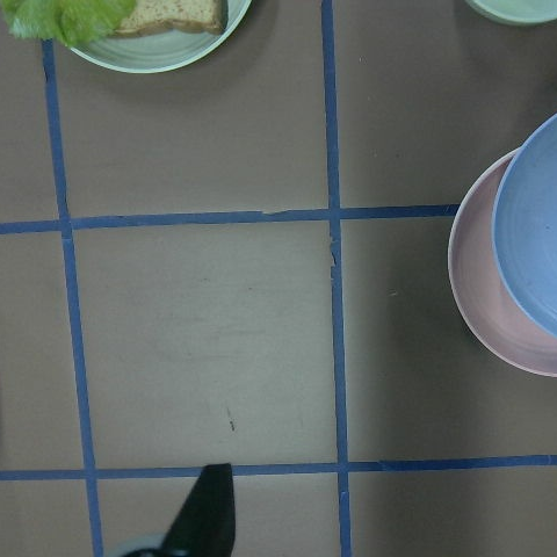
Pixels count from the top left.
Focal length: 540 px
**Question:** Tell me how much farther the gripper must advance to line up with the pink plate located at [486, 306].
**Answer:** approx. 12.4 inches

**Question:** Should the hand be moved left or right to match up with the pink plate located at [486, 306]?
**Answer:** right

